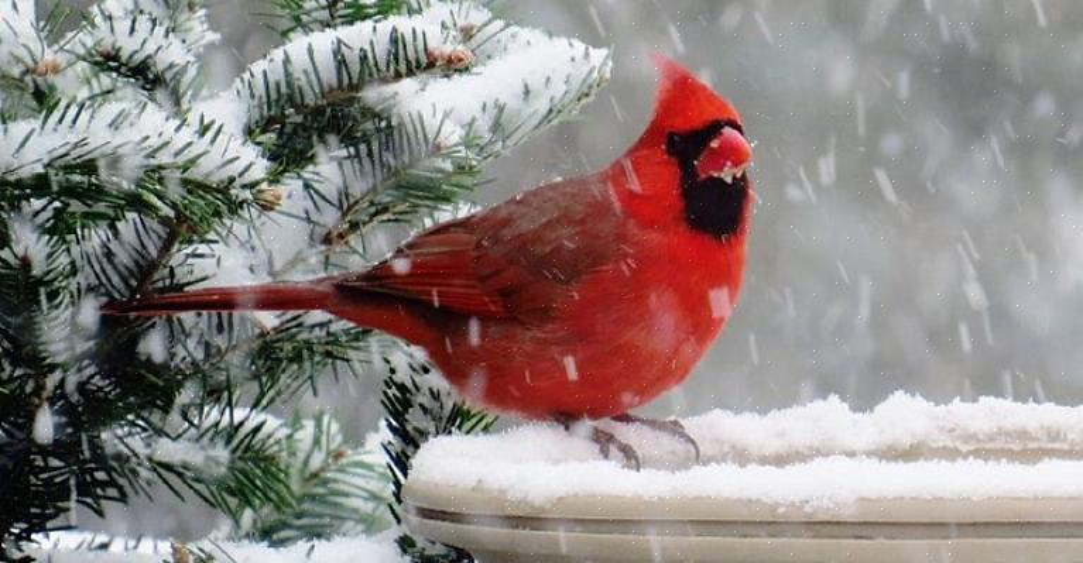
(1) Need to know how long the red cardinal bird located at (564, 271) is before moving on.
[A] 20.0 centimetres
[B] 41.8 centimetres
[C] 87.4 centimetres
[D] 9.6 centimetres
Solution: A
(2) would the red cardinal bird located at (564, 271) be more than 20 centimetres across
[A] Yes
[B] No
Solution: B
